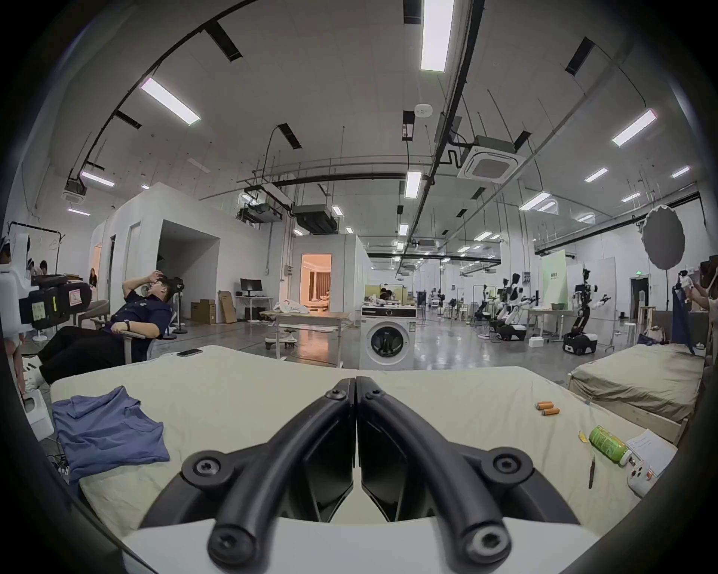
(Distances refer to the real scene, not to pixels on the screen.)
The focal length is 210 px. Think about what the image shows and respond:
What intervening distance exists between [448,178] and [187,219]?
8323 millimetres

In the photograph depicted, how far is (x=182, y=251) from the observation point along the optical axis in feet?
16.96

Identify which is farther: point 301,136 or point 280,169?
point 280,169

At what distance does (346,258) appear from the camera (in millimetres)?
7431

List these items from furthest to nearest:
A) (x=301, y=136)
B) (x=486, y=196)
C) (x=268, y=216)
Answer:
(x=486, y=196)
(x=268, y=216)
(x=301, y=136)

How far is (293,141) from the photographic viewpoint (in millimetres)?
5179

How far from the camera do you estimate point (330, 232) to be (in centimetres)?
740.5

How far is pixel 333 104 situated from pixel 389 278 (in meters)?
6.73

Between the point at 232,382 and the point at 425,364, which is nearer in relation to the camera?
the point at 232,382

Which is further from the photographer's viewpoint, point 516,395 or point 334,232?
point 334,232

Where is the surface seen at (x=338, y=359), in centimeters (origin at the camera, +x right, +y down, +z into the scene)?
(-24.5, 87.4, 248.9)

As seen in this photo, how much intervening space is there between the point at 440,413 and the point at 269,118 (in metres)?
6.50

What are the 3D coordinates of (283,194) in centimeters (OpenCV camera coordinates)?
(-197.2, -242.4, 500.2)

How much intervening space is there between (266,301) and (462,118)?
26.126ft

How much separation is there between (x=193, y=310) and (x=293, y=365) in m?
5.71

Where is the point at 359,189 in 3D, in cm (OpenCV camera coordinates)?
(1.7, -402.4, 815.0)

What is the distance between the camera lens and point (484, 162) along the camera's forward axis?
286.4 centimetres

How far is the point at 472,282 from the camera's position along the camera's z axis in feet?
26.52

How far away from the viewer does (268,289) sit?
6.87 meters

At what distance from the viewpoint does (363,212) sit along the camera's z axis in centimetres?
929.6

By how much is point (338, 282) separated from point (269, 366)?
21.062 feet

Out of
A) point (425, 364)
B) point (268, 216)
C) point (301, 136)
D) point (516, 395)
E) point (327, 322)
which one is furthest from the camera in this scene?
point (268, 216)

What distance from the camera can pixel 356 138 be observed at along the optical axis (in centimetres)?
512.3
